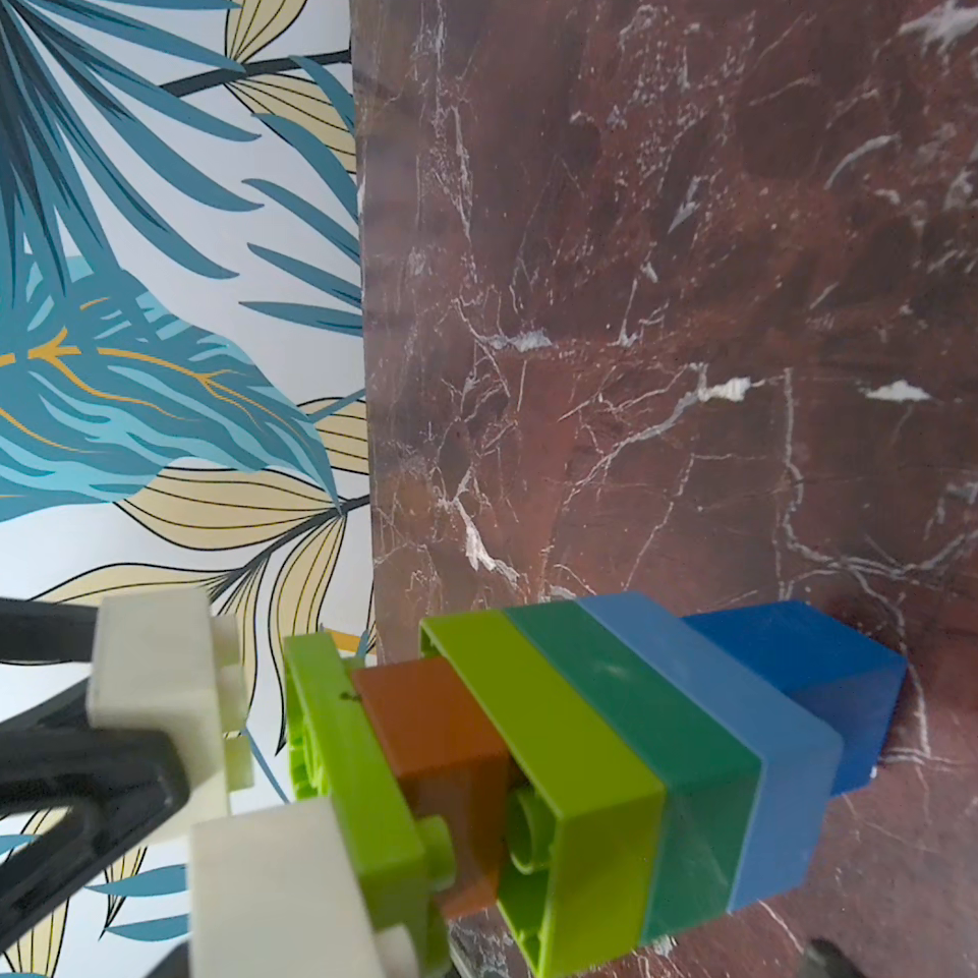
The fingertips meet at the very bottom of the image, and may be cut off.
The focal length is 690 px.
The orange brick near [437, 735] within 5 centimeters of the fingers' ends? Yes.
